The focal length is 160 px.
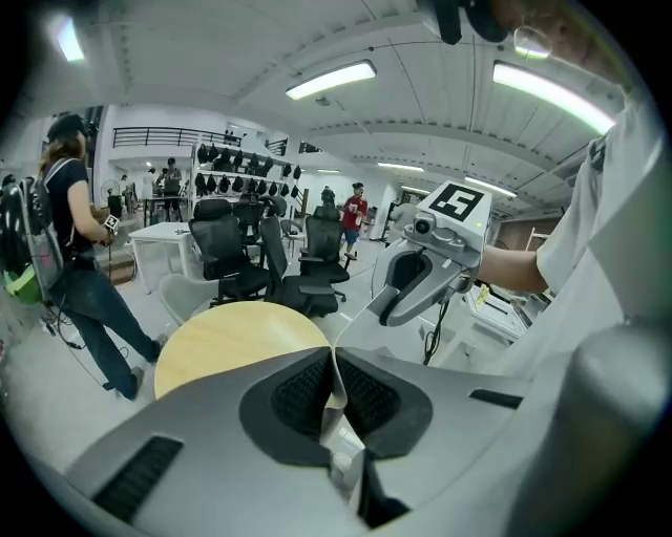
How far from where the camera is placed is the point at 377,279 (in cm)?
17.2

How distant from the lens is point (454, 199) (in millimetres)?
158

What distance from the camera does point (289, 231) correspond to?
3.284 metres

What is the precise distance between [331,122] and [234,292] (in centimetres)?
368.2

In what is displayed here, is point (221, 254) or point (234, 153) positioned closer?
point (221, 254)

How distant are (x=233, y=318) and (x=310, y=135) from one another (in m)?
4.107

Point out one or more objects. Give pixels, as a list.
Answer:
- tablecloth (344, 450)

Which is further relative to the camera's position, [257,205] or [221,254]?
[257,205]

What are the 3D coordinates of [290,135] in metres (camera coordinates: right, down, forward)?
(-0.955, -3.040, 2.911)

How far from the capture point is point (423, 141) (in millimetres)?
2508

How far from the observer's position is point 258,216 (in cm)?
235.6

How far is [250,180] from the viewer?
2199 mm

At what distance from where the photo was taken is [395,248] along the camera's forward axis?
0.192m

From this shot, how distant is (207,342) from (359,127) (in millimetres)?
3880

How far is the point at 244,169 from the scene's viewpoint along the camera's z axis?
83.49 inches

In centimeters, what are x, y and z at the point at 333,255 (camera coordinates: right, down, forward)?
(1.1, -18.5, 207.0)

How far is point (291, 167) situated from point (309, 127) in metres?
1.358

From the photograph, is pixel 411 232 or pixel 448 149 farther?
pixel 448 149
